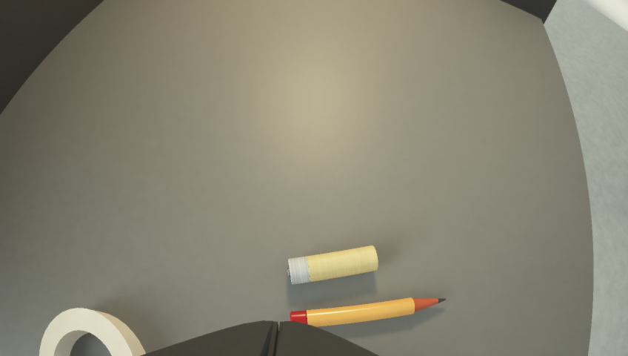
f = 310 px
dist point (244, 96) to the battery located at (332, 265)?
8.3 inches.
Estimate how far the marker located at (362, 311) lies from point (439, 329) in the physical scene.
2.9 inches.
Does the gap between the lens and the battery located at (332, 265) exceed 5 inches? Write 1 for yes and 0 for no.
1
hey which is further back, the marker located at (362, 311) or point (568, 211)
Point (568, 211).
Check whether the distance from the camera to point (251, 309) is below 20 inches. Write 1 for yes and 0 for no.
1
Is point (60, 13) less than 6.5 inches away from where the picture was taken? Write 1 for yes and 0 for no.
0
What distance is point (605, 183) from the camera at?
54.5 inches.
